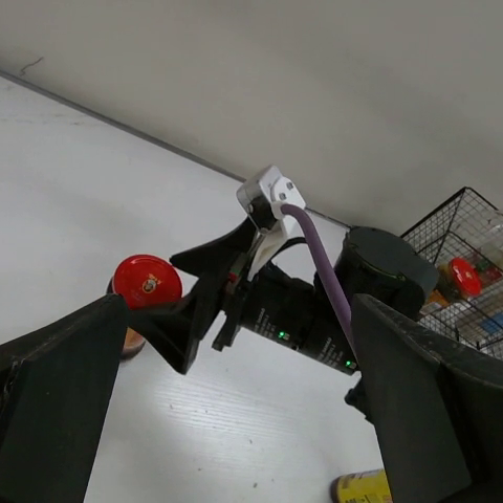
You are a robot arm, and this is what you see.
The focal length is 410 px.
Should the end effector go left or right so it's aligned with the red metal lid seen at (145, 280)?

left

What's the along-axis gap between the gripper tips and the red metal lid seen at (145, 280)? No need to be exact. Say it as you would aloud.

five inches

